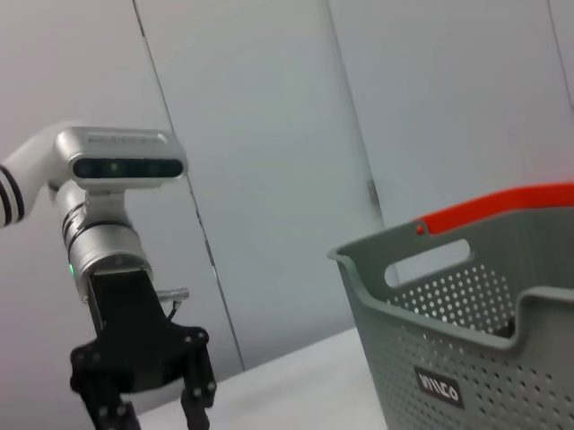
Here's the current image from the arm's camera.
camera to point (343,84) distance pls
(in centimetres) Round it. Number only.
93

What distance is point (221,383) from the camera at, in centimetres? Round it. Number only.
83

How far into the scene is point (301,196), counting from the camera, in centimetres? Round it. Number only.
93

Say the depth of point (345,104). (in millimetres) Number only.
931

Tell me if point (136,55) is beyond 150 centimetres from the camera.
no

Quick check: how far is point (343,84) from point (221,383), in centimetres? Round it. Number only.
53

